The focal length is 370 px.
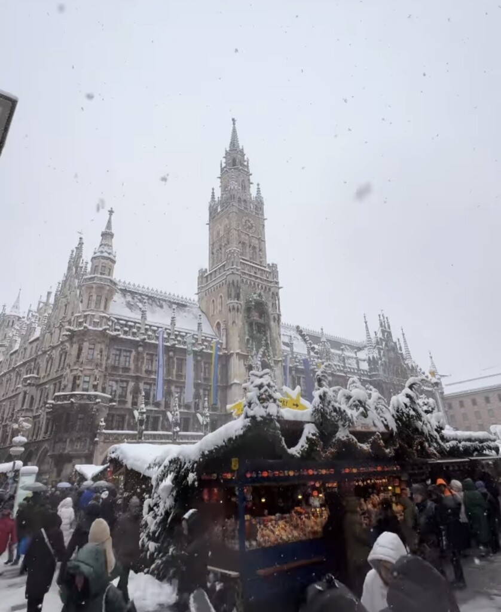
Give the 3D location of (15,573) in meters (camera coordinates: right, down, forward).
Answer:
(-7.16, 8.14, 11.16)

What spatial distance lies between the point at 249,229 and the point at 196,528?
50.1 meters

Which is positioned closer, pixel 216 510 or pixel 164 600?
pixel 164 600

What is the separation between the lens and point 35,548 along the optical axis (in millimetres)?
6703

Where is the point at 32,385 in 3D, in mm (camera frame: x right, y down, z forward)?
(-24372, 8859, 41000)

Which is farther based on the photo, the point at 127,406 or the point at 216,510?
the point at 127,406

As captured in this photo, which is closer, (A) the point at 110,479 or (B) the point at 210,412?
(A) the point at 110,479

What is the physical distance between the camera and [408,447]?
11688 mm

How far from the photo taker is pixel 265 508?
10.3m

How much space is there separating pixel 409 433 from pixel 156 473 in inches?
311

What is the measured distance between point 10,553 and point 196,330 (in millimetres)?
34772

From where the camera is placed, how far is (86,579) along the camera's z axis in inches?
176

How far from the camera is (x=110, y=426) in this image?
34250 millimetres

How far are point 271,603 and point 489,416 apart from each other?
2492 inches

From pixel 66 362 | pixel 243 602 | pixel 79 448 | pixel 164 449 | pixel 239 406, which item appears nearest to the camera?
pixel 243 602

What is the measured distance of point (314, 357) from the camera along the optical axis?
55.5 metres

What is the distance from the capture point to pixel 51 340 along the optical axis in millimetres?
41844

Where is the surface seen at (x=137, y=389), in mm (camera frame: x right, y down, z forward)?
(-11454, 8492, 37062)

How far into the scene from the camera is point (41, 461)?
112ft

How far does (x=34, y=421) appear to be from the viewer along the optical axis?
3825cm

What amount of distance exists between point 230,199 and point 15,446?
143ft

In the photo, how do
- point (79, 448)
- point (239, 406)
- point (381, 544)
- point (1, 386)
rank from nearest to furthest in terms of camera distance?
1. point (381, 544)
2. point (239, 406)
3. point (79, 448)
4. point (1, 386)

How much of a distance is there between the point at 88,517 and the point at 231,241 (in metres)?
45.9
